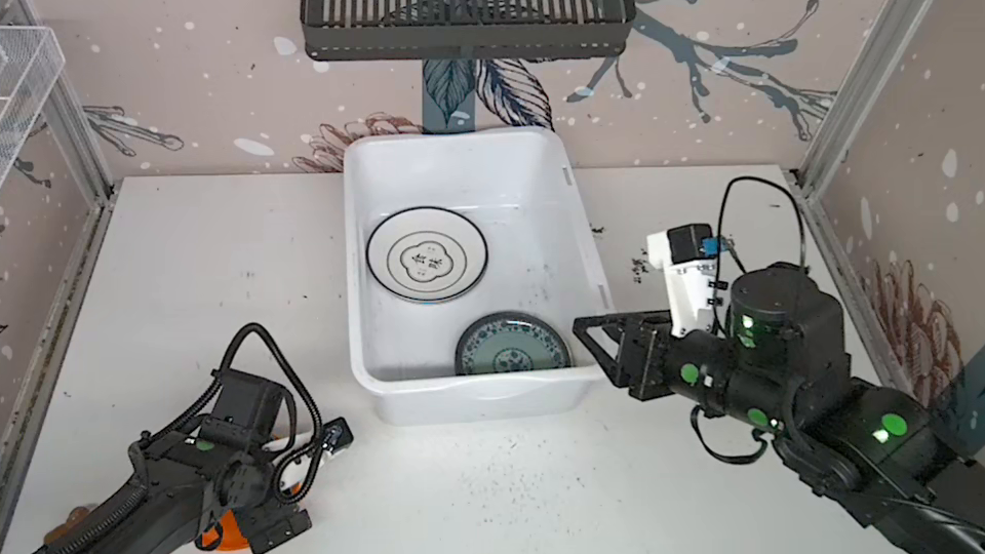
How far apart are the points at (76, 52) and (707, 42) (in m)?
0.915
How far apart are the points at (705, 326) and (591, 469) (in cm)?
35.5
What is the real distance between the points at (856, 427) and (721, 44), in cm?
73.9
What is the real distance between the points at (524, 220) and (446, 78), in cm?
25.1
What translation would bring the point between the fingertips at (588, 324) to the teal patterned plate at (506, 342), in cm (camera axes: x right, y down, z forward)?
-4.1, 5.7, 31.1
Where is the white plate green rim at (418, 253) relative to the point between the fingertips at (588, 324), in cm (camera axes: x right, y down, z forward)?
-16.2, -6.2, 40.3
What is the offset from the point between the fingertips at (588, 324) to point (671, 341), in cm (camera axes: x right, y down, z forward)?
4.8, 0.4, -9.2
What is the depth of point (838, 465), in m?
0.487
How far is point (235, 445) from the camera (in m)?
0.694
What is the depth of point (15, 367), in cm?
105.9
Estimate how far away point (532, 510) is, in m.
0.889
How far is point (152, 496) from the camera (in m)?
0.567
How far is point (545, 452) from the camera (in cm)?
93.4
